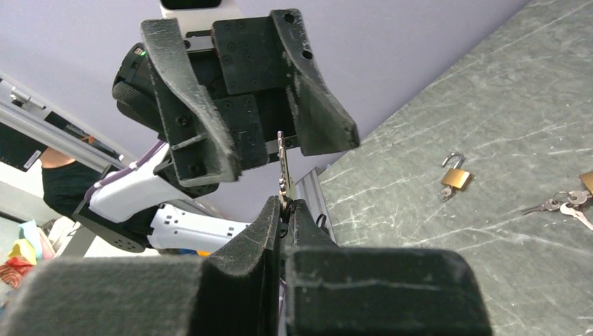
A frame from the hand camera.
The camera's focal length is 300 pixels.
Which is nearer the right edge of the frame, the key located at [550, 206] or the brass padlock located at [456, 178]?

the key

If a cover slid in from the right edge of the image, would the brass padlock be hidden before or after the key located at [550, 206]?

after

